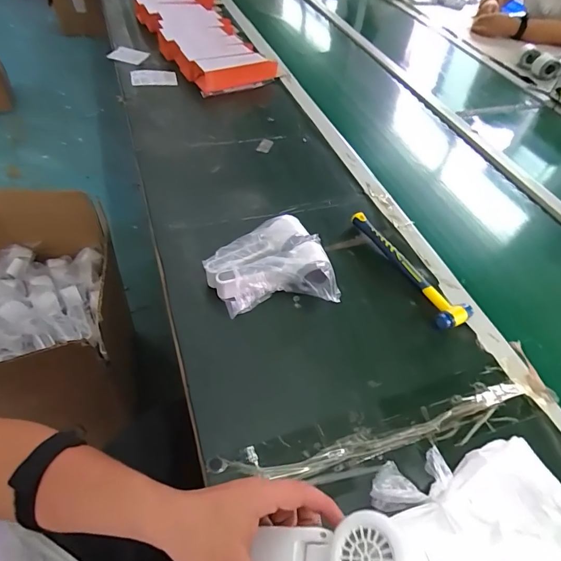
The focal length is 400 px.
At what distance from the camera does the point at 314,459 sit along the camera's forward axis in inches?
17.55

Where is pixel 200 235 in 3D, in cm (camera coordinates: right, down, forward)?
(-13.7, -7.8, 67.3)

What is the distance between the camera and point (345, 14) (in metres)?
1.89

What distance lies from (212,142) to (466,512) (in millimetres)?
743

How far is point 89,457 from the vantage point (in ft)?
1.18

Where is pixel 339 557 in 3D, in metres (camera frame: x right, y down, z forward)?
(0.040, 0.186, 0.273)

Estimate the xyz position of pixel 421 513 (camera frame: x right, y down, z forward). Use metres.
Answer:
(0.132, 0.218, 0.380)

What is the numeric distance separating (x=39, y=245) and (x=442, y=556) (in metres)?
1.05

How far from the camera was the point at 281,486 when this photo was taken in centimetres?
32.3

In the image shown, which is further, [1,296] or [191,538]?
[1,296]

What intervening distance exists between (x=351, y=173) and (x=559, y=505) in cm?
61.6

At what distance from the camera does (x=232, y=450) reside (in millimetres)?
447

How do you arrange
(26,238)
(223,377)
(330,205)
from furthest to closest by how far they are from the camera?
1. (26,238)
2. (330,205)
3. (223,377)

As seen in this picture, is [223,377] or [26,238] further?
[26,238]

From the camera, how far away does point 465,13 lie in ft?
5.13

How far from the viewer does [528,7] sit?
59.47 inches

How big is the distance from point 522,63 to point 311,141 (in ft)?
2.84

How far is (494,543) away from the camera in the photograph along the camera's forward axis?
0.36 metres

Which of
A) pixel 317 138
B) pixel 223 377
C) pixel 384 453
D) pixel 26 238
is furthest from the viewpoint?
pixel 26 238

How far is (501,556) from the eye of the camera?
0.35m

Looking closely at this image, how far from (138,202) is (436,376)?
56.68 inches

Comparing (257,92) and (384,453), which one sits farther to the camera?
(257,92)

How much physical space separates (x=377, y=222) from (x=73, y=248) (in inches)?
30.89
